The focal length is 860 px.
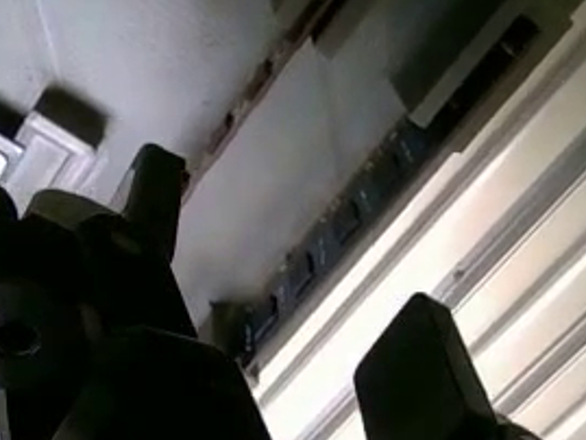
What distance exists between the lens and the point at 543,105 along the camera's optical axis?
21.6cm

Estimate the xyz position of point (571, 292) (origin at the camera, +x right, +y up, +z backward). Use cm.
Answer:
(7.6, -2.0, -24.0)

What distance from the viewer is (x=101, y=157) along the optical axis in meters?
0.208

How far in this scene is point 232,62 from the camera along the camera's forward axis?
0.201 meters

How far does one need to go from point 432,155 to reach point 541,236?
0.060 m

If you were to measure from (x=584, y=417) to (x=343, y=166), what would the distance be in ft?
0.372

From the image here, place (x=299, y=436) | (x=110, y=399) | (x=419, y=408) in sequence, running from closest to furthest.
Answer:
(x=110, y=399) → (x=419, y=408) → (x=299, y=436)

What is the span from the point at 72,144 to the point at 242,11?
4.8 centimetres

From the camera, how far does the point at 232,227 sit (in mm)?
220

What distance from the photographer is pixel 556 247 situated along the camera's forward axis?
233 millimetres

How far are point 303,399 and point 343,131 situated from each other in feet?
0.276

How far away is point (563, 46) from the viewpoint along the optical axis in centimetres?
21.0

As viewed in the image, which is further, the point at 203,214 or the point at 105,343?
the point at 203,214

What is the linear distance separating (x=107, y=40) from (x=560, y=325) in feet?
0.474

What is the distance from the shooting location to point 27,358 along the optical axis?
0.101m

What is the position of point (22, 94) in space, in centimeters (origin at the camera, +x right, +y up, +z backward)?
(-6.3, 2.9, -20.1)

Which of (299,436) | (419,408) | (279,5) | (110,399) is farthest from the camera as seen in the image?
(299,436)

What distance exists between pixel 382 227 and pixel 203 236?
0.046 meters

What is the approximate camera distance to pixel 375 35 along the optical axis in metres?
0.201

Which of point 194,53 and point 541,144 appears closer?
point 194,53

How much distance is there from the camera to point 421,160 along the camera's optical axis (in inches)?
7.46

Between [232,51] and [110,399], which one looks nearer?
[110,399]

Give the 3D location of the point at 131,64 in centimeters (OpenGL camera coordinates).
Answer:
(-3.7, 3.6, -20.0)
